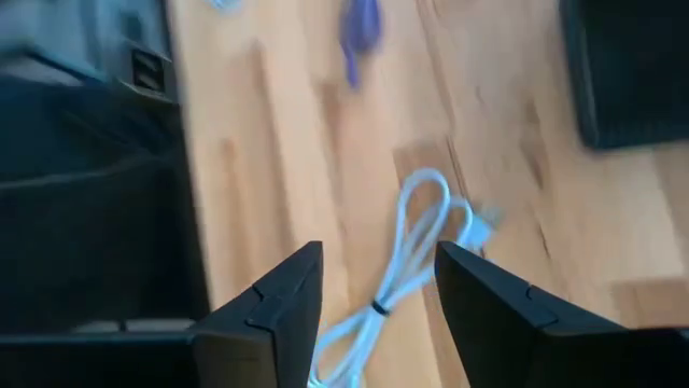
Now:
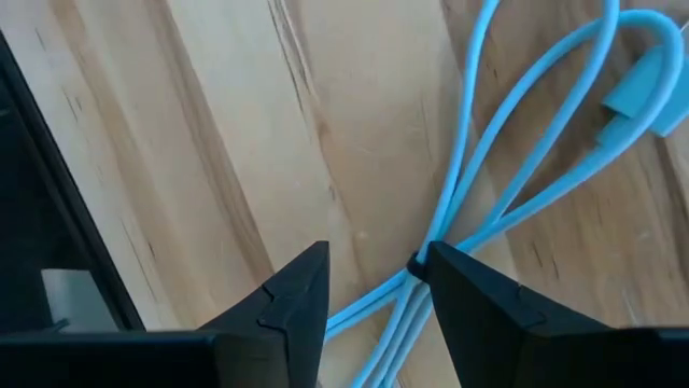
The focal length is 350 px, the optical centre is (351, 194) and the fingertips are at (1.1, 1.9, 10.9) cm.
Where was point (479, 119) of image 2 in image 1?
[408, 228]
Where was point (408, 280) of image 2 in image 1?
[371, 311]
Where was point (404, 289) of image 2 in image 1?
[368, 316]
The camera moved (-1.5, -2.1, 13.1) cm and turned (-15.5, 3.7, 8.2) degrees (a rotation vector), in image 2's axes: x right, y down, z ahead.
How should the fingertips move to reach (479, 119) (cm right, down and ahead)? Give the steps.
Match in image 1: (408, 228)
Lens distortion: small
With the camera's turn undone = (408, 228) rotated by (15.5, -3.7, -8.2) degrees = (383, 126)
Disparity in x = 383 − 479 = -96 px
Pixels from centre = 383 − 351 = 32 px
Depth = (focal length × move right − pixels from centre × move ahead) ÷ disparity = (350 × (-1.5) − 32 × 13.1) ÷ (-96) = (-525 − 419.2) ÷ (-96) = -944.2 ÷ (-96) = 9.8 cm
Right of the camera = (x − centre x) × depth ÷ focal length = (479 − 351) × 9.8 ÷ 350 = 3.6 cm
Down from the camera = (y − centre y) × depth ÷ focal length = (119 − 194) × 9.8 ÷ 350 = -2.1 cm
From the fingertips = (right, down, depth) − fingertips = (3.6, -2.1, 9.8) − (1.1, 1.9, 10.9) = (2.5, -4.0, -1.1) cm
Would closing now pinch that exact spot? no
